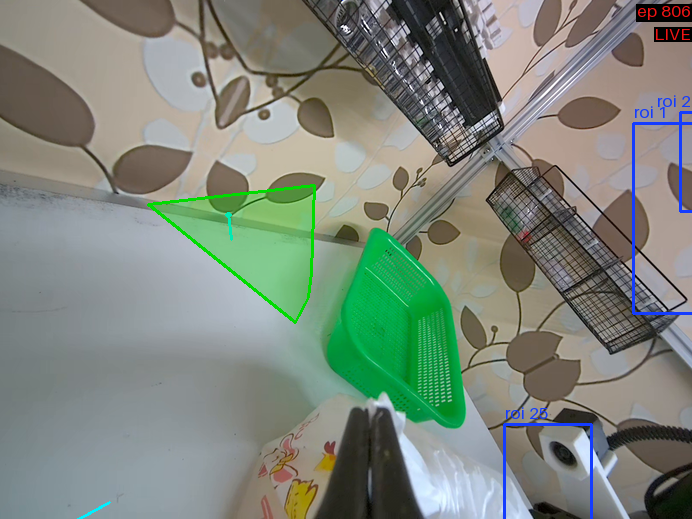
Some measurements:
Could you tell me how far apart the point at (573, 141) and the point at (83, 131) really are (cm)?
88.4
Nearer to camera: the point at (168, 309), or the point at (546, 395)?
point at (168, 309)
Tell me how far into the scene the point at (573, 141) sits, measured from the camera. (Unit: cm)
63.2
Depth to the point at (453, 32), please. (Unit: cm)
25.9
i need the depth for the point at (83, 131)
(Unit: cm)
35.5
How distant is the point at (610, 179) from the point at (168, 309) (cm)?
84.8
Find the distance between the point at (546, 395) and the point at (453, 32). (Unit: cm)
72.5
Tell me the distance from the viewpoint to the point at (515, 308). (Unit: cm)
69.4
